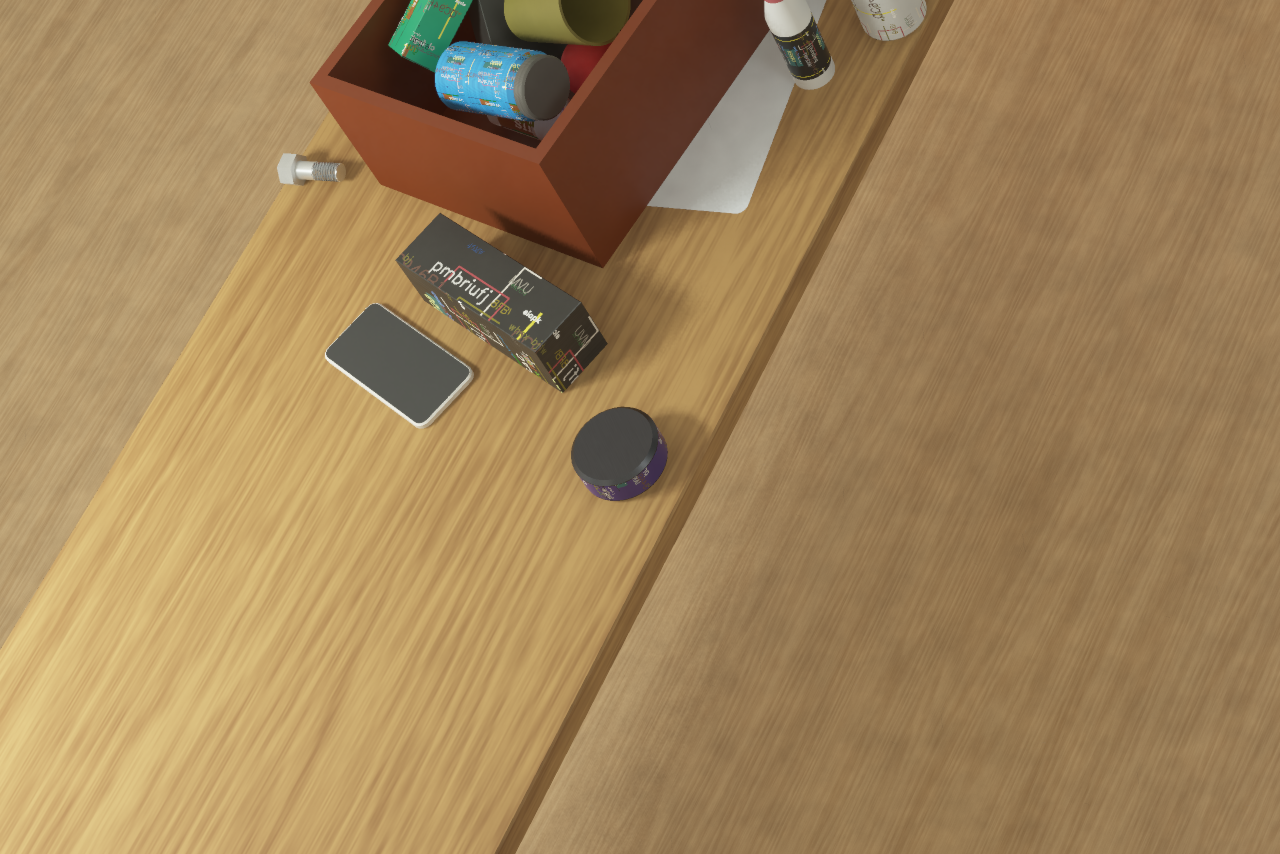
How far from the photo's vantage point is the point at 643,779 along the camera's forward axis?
3.285m

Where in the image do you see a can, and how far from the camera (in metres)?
(619, 453), 2.482 metres

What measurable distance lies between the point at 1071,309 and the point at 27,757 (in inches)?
58.46

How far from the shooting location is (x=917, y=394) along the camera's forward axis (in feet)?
11.305

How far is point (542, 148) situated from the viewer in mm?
2528

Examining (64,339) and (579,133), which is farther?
(64,339)

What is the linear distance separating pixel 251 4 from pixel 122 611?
184.6 cm

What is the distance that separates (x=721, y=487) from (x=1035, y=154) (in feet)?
2.008

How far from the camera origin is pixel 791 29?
2.610 metres

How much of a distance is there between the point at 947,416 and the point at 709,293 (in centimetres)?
88.9

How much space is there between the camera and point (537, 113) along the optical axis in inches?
101.15

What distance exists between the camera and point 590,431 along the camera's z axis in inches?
98.70

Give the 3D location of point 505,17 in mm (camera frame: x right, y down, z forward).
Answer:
(-131, -398, 2652)

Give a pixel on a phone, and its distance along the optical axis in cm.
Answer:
(399, 365), 266.6 cm

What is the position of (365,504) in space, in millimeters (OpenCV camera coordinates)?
(-262, 74, 2598)

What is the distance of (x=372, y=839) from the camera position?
7.858 ft

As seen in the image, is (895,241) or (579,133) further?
(895,241)

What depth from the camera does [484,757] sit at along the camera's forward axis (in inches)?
94.50

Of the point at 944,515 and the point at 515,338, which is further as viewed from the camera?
the point at 944,515
